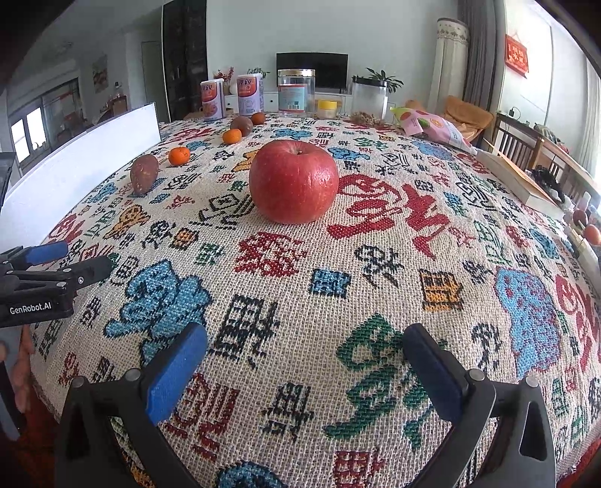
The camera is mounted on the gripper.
the depth at the pink snack bag @ (431,127)? A rough figure will do.

0.38 m

From where this photo was taken, how far away is the spot at (286,223)? A rough figure will do.

0.16 m

For this image, determine the depth of the red apple @ (293,180). A rough figure will do.

0.14 m

Which is at a greater distance from the camera, the spot at (312,71) or the spot at (486,147)?

the spot at (486,147)

How far off is the spot at (359,236) from whoever took this picture? A rough figure will do.

0.16 m

i need the depth for the spot at (337,318)
A rough figure will do.

0.12 m

How far back from the lens is the spot at (320,69)? A rough figure will do.

2.04 m

